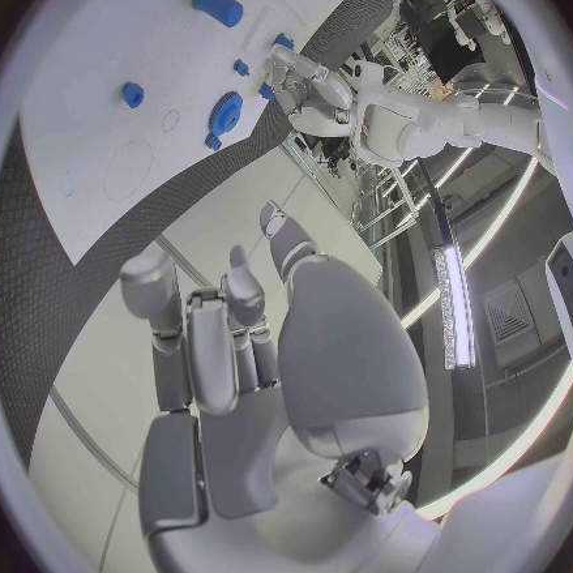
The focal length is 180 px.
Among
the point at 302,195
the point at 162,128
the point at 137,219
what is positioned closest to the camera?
the point at 162,128

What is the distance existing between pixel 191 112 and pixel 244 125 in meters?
0.191

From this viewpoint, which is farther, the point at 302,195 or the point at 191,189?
the point at 302,195

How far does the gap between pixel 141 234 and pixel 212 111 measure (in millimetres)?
228

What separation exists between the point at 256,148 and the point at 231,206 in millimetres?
724

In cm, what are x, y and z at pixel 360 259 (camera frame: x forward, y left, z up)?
(139.3, -62.0, 18.2)

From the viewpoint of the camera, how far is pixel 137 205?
0.214 meters

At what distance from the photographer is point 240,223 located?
4.094 ft

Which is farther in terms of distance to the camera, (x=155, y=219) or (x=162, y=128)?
(x=155, y=219)

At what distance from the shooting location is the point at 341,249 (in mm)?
1392

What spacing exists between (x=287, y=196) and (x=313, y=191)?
0.727 ft

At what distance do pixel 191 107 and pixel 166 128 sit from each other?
3.8 centimetres

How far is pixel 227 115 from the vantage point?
21.3cm

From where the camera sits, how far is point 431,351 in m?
1.839

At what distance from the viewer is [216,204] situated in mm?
1103

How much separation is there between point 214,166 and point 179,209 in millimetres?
119

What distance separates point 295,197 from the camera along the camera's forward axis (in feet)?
4.561

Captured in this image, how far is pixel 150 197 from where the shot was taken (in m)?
0.236

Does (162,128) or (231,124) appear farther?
(231,124)

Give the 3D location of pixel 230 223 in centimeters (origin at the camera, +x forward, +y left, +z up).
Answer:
(119.7, 40.1, 35.6)

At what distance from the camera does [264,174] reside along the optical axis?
4.159ft

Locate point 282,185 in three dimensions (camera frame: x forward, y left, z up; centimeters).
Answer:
(137.1, 3.4, 66.4)

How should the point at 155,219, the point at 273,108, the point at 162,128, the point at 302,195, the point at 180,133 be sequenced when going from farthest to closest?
the point at 302,195 → the point at 273,108 → the point at 155,219 → the point at 180,133 → the point at 162,128
